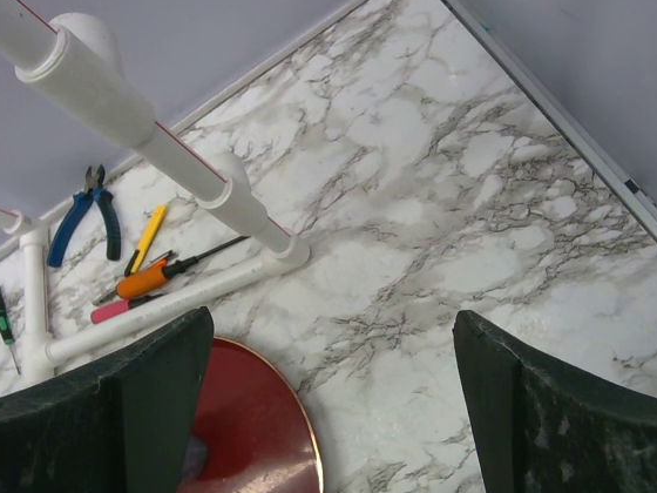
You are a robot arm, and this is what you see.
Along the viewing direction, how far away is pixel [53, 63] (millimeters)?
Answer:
223 millimeters from the camera.
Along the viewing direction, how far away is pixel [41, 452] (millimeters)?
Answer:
69 millimeters from the camera.
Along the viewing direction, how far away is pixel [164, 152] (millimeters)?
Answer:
298 millimeters from the camera.
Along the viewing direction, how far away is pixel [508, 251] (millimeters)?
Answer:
436 millimeters from the camera.
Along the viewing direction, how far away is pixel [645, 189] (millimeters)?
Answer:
432 millimeters from the camera.
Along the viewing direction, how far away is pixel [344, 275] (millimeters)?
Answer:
491 millimeters from the camera.
